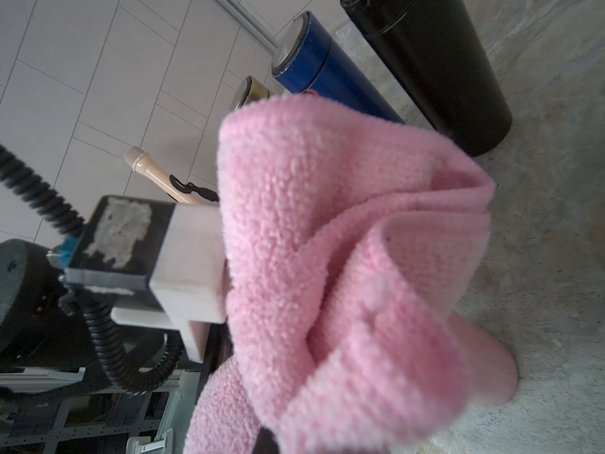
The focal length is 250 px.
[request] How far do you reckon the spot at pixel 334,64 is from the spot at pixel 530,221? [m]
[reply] 0.249
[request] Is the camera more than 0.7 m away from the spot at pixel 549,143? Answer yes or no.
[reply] no
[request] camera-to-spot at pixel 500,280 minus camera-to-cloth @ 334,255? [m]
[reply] 0.203
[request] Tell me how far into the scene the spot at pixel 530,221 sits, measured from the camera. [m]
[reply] 0.261
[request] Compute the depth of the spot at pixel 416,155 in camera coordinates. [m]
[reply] 0.068
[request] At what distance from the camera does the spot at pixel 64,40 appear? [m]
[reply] 0.564
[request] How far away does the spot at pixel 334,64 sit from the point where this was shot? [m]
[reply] 0.282
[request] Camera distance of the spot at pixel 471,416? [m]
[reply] 0.244
